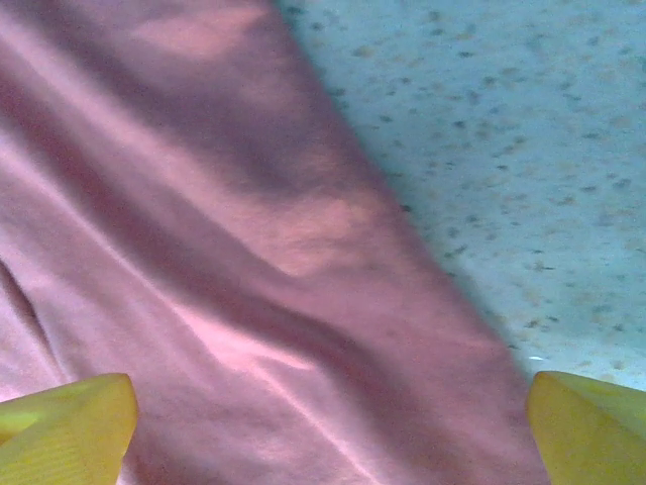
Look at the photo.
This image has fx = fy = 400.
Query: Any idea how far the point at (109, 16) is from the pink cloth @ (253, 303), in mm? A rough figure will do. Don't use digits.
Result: ninety-six millimetres
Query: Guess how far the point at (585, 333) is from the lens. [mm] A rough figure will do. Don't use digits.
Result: one hundred six millimetres
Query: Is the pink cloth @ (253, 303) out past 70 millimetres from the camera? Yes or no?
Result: yes
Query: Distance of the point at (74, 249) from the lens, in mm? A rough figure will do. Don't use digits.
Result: one hundred forty-four millimetres
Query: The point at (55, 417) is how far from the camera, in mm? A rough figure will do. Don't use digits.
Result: seventy-one millimetres
